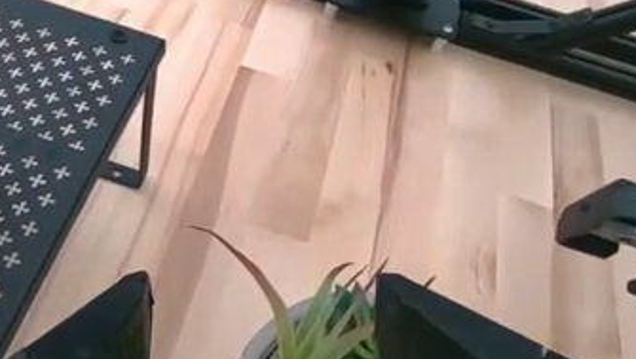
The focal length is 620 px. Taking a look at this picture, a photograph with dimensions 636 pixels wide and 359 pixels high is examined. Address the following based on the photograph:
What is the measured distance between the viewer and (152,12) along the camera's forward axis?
21.28 inches

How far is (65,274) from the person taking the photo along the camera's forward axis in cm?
37.7

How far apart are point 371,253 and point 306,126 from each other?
121mm

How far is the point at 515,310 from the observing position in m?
0.463

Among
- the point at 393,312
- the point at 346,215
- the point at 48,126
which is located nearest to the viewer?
the point at 393,312

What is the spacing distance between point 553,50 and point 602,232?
13.92 inches

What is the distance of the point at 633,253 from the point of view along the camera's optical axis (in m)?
0.527

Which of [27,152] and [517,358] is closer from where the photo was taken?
[517,358]

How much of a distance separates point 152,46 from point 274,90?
0.673 ft

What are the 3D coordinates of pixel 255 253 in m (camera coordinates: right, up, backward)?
(-0.045, -0.052, -0.428)

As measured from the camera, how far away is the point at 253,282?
0.414 metres

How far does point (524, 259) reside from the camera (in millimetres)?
493

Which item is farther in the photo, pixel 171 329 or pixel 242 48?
pixel 242 48

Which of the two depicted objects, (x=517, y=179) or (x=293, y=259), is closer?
(x=293, y=259)

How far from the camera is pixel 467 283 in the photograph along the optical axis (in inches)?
18.31

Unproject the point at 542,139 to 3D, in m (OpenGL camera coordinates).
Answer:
(0.191, 0.034, -0.578)

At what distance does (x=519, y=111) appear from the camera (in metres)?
0.592

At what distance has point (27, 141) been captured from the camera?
0.270 metres

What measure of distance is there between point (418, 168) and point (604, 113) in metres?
0.216

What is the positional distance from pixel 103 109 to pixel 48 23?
2.65 inches

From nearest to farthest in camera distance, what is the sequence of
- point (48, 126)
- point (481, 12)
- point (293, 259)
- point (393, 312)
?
1. point (393, 312)
2. point (48, 126)
3. point (293, 259)
4. point (481, 12)

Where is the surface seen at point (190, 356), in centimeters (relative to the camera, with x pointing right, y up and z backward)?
(-7.9, -11.0, -37.2)

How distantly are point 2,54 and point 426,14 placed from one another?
41.1 centimetres
